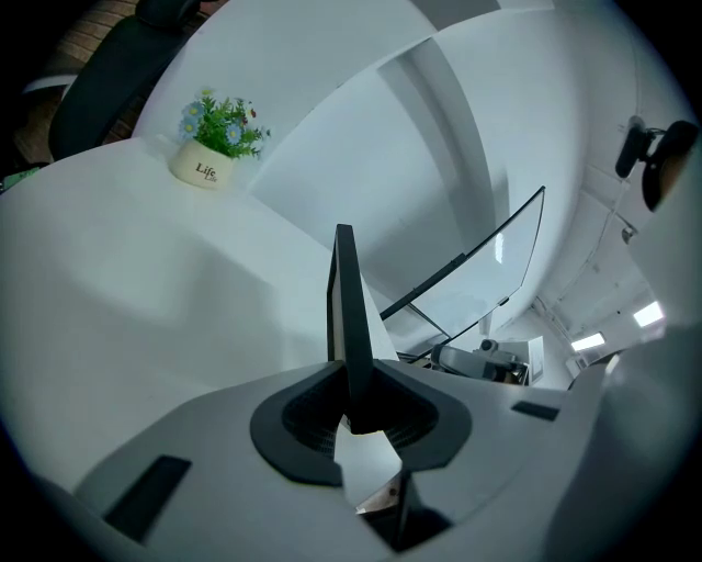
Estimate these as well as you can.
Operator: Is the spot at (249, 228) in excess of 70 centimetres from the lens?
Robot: No.
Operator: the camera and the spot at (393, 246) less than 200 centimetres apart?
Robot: Yes.
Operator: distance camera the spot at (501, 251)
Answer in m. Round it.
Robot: Roughly 0.66 metres.
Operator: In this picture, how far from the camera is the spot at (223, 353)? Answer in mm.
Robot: Roughly 132 millimetres.
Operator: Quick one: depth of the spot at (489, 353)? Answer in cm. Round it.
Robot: Roughly 19 centimetres.
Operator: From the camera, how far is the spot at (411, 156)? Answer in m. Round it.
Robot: Roughly 0.56 metres.
